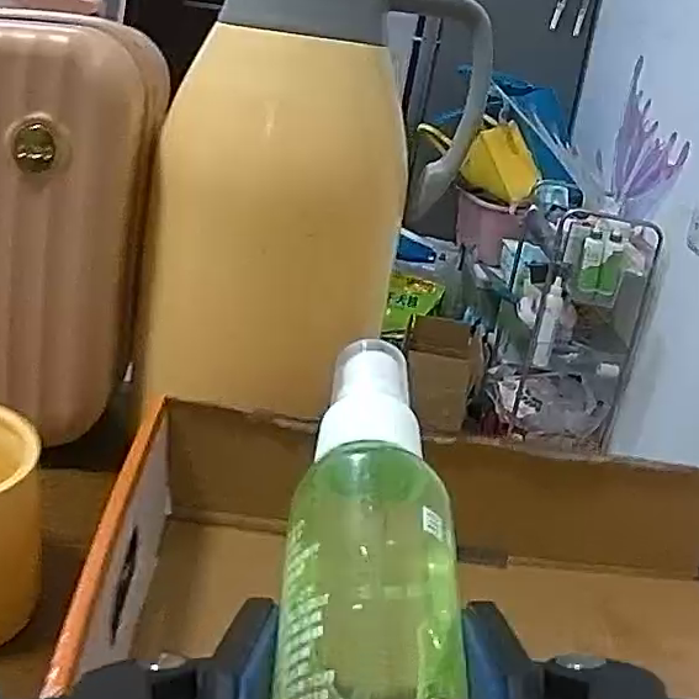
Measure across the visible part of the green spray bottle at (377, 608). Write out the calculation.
Actual size ≈ 2.8 cm
Opposite edges: (279, 608), (461, 608)
Size in pixels = 461 - 279 = 182 px
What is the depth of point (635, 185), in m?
2.272
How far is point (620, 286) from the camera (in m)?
2.030
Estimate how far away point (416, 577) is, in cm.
14.0
